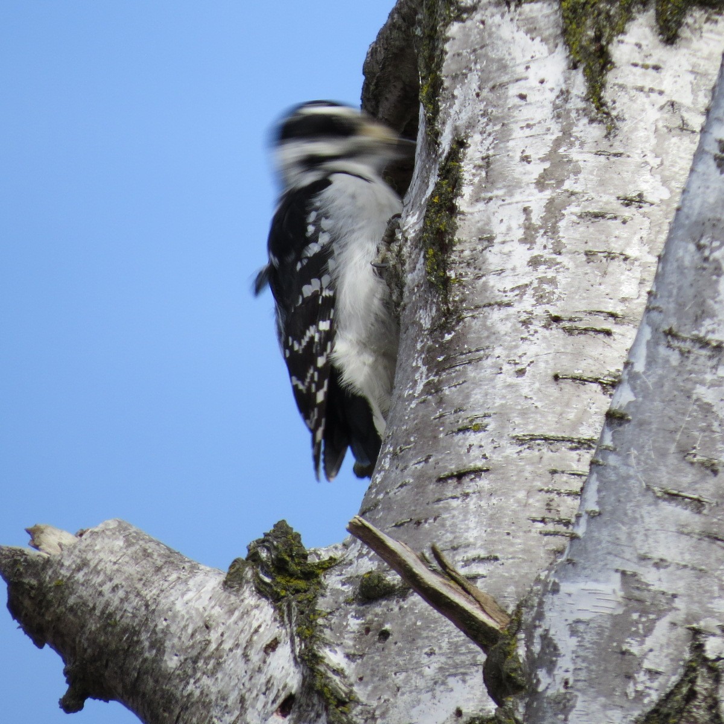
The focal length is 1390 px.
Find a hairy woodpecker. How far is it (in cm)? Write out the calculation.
Pixel: (335, 277)
Opposite edges: (326, 101), (335, 474)
Size in the image = √((335 − 326)² + (474 − 101)²) = 373 px
Physical size ≈ 18.5 cm
Distance from the camera = focal length × physical size ÷ size in the image = 1390 × 18.5 ÷ 373 = 68.9 cm
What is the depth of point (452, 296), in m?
0.48
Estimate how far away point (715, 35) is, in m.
0.49
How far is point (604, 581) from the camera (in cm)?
37.1
